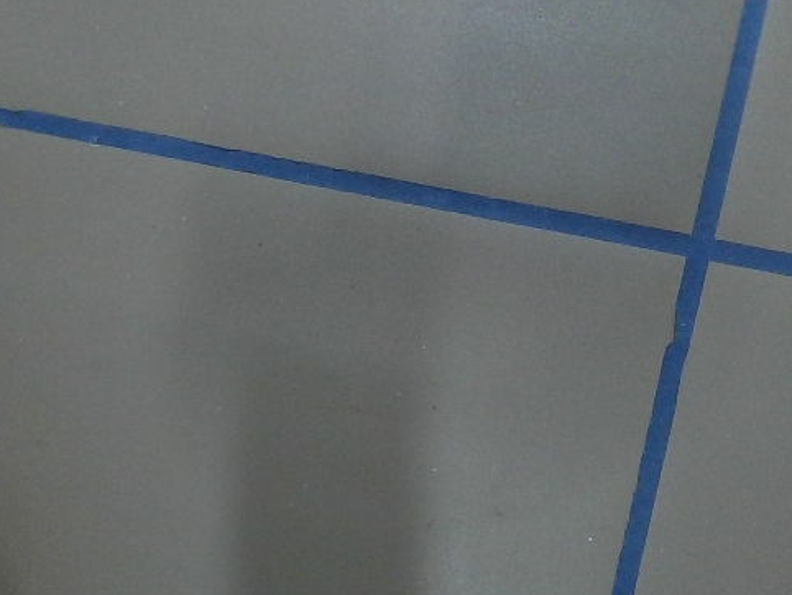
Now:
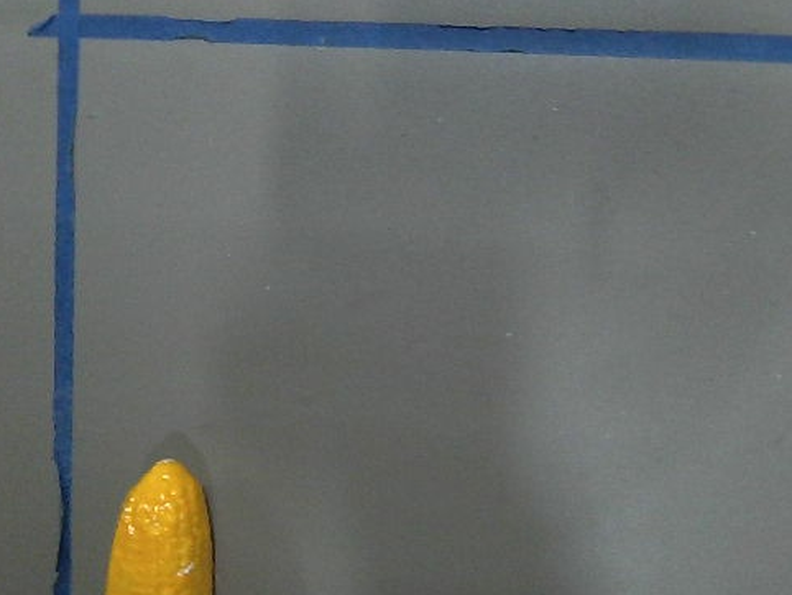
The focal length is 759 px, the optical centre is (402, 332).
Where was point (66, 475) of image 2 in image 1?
out of view
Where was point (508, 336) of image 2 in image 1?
[219, 408]
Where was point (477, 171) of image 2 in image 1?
[208, 266]
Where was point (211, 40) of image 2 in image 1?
[2, 124]
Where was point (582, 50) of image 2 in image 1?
[303, 179]
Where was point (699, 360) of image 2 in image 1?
[372, 450]
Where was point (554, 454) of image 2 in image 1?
[246, 517]
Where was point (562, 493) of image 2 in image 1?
[249, 553]
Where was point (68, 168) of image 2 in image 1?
out of view
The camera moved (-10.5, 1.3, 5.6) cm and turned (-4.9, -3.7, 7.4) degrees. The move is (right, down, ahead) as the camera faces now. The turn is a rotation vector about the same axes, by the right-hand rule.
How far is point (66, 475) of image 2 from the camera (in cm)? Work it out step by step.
Match in image 1: out of view, so can't triangulate
Depth ≈ 35.4 cm
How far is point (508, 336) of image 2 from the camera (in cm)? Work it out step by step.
Match in image 1: (219, 408)
Lens distortion: small
With the camera's turn undone = (219, 408) rotated by (4.9, 3.7, -7.4) degrees = (278, 362)
Shift in x = 278 − 508 = -230 px
Pixels from centre = 278 − 402 = -124 px
Depth = (focal length × move right − pixels from centre × move ahead) / shift = (759 × (-10.5) − (-124) × 5.6) / (-230) = (-7969.5 − (-694.4)) / (-230) = -7275.1 / (-230) = 31.6 cm
